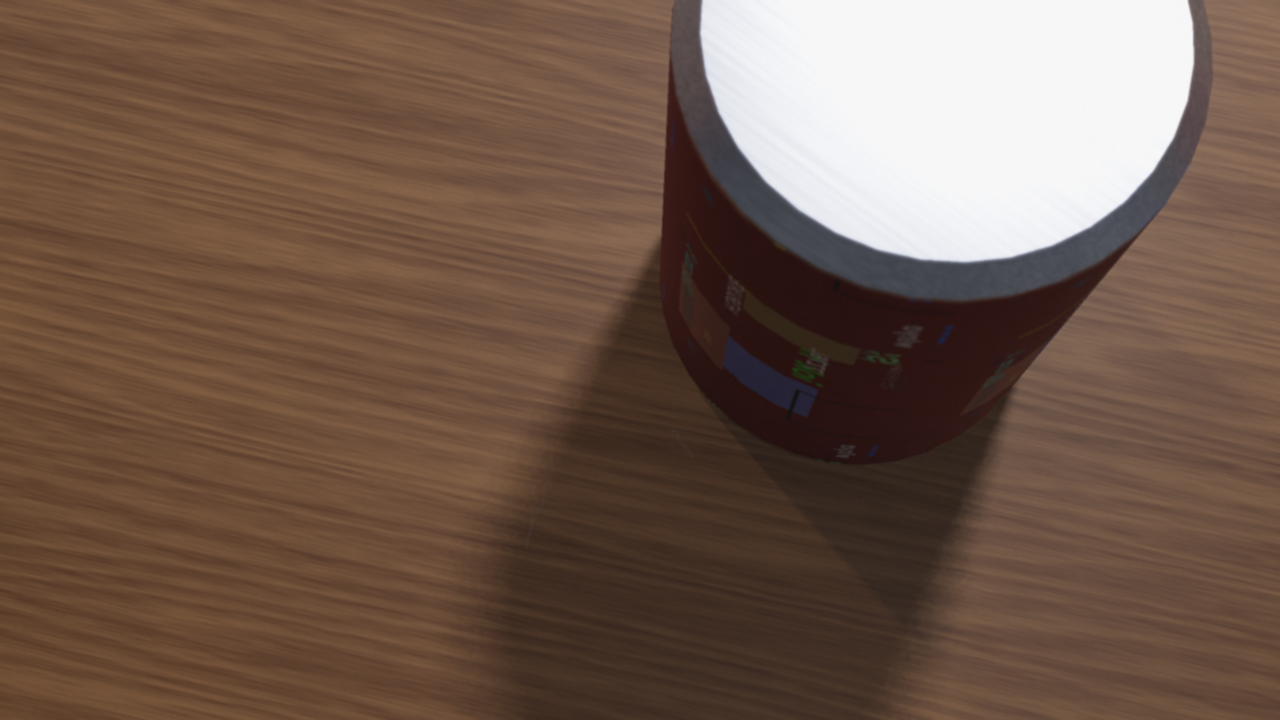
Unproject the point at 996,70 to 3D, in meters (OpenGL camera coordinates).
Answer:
(0.047, 0.039, -0.225)

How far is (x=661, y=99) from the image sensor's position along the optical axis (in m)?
0.344

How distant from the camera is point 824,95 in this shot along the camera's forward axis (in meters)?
0.224

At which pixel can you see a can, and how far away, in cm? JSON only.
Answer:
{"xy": [907, 199], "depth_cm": 22.0}

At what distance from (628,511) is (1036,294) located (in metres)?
0.117

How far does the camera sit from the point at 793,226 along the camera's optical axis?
0.725ft

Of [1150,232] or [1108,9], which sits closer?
[1108,9]

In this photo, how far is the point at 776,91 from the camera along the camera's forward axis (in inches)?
8.83

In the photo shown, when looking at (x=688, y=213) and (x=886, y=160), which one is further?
(x=688, y=213)

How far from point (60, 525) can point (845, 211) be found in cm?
17.6

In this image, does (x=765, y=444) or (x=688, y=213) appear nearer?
(x=688, y=213)

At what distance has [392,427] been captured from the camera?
0.325 meters

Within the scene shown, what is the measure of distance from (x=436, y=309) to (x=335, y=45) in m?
0.061

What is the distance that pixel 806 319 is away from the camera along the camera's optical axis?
24.3cm

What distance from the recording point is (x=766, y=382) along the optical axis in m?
0.283

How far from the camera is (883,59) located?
22.6cm

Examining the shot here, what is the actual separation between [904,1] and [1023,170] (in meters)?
0.028

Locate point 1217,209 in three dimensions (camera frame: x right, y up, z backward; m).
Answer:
(0.115, 0.030, -0.337)
